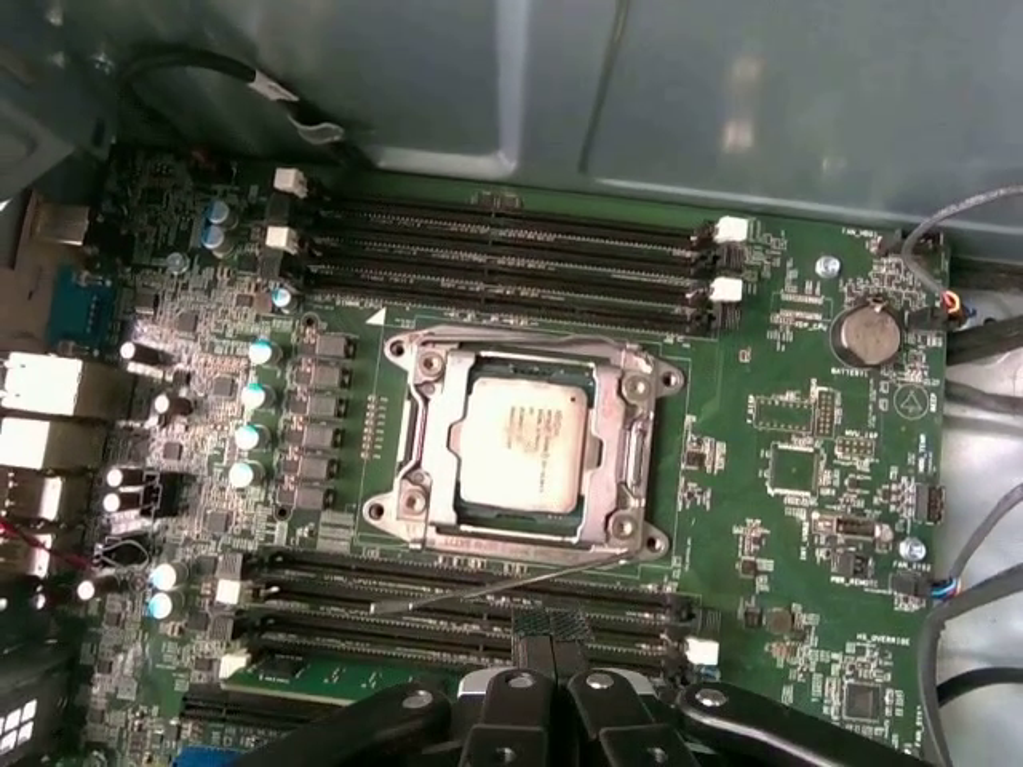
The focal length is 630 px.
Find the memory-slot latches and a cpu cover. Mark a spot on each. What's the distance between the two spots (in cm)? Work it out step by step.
Memory-slot latches: at (702, 649), depth ≈ 19.2 cm
Cpu cover: at (429, 429), depth ≈ 21.1 cm
Offset across the image ≈ 10.8 cm
Depth offset = 21.1 - 19.2 = 1.9 cm
Distance = √(offset across the image² + depth offset²) = √(10.8² + 1.9²) = 11.0 cm
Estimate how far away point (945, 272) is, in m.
0.223
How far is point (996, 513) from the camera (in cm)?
17.3
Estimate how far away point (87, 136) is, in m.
0.180
